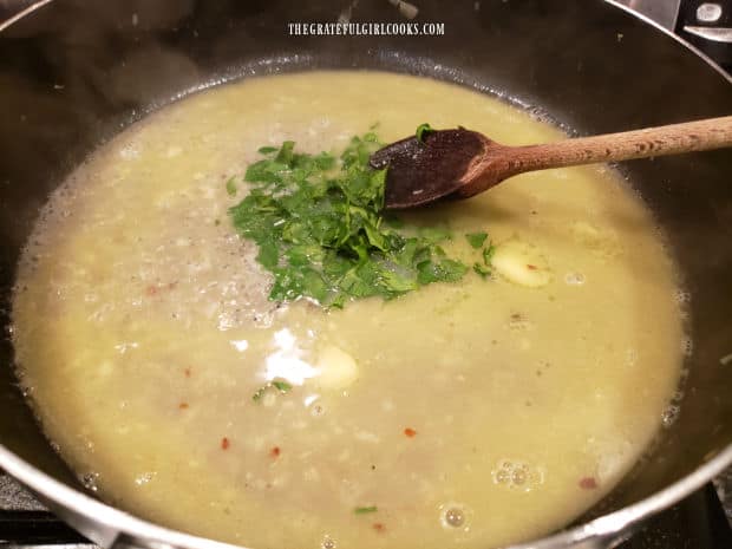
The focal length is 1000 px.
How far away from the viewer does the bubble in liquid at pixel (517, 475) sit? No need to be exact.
I'd say 317 millimeters.
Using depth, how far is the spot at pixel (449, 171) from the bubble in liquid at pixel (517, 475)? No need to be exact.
113 millimeters or so.
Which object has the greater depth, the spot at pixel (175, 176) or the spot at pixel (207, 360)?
The more distant is the spot at pixel (175, 176).
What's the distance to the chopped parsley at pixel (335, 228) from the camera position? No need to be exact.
About 366 millimeters.
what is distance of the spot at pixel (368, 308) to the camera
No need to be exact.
357 millimeters.
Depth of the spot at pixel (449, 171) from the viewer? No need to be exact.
The spot at pixel (449, 171) sits about 365 millimeters away.
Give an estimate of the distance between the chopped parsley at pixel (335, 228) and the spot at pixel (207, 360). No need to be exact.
Roughly 68 millimeters.
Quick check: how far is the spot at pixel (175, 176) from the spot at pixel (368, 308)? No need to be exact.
approx 103 millimeters
